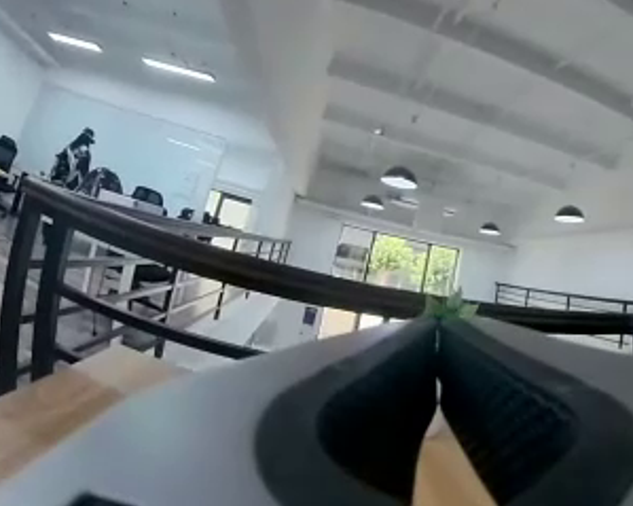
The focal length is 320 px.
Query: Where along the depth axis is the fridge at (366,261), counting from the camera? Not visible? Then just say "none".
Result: none
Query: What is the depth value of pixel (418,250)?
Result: 6.7 m
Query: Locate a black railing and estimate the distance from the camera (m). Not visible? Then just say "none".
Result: (136,238), 0.8 m
